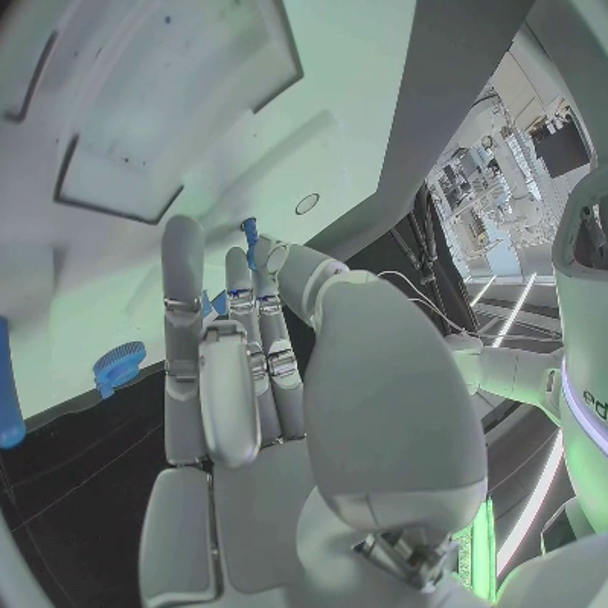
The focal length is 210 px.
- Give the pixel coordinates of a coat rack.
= Coat rack not visible.
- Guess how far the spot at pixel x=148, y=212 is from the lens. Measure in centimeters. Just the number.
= 5.9
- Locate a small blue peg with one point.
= x=247, y=232
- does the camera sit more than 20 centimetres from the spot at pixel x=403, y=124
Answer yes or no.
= No.
